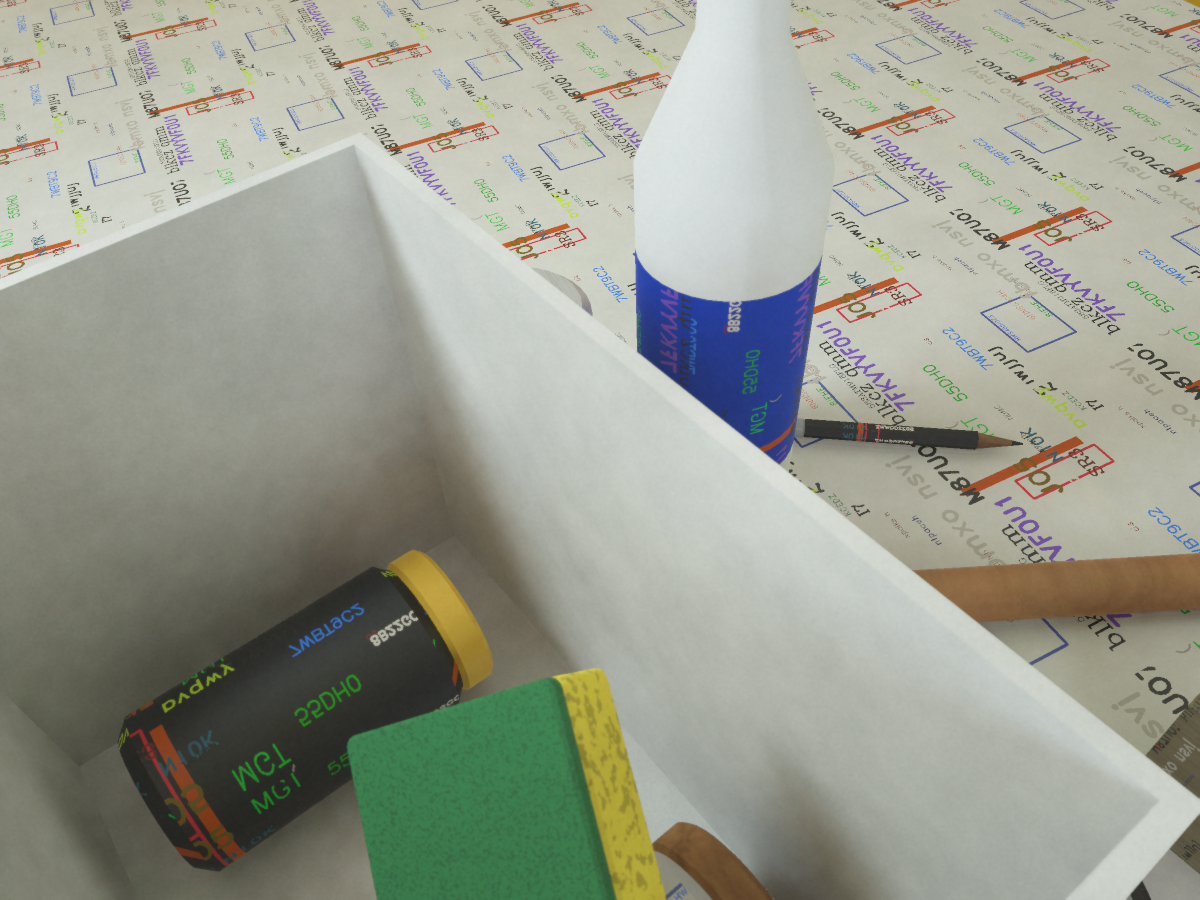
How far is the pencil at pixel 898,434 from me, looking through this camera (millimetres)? 512 millimetres
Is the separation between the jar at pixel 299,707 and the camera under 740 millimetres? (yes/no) yes
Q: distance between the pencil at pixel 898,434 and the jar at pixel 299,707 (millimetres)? 325 millimetres
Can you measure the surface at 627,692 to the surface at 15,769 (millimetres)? 214 millimetres
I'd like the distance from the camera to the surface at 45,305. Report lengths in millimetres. 292 millimetres
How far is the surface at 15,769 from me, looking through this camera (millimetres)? 322 millimetres
